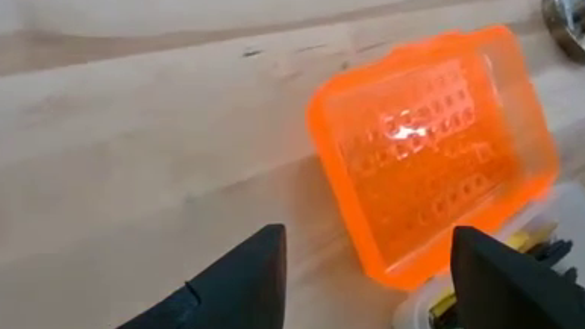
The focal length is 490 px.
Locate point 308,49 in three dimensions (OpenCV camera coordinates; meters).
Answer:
(0.012, -0.081, 0.345)

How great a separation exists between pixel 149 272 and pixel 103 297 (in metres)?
0.02

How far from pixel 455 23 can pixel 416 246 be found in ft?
0.73

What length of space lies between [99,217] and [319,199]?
0.417 ft

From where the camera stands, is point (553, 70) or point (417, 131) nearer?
point (417, 131)

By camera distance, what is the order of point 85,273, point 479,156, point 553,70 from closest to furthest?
point 85,273, point 479,156, point 553,70

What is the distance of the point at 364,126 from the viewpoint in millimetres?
331

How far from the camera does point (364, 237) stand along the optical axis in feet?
0.92

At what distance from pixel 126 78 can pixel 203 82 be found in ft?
0.14

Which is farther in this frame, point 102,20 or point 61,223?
point 102,20

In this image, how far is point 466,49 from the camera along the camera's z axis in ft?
1.21

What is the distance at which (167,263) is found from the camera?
10.06 inches

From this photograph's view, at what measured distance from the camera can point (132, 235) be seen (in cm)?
25.2

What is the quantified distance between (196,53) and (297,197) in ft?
0.35

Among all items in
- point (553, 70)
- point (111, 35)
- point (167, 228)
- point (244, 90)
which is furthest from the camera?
point (553, 70)

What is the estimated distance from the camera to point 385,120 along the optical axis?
343mm

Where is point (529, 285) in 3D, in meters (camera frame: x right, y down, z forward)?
(0.037, 0.019, 0.072)

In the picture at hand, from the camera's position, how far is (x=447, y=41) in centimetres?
34.3

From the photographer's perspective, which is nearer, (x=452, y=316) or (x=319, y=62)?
(x=452, y=316)

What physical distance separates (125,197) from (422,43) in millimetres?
212

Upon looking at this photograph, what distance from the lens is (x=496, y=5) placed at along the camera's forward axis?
0.48m

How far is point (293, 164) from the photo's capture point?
1.013ft

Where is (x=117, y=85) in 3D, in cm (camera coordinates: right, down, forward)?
(-9.4, -4.3, 27.4)
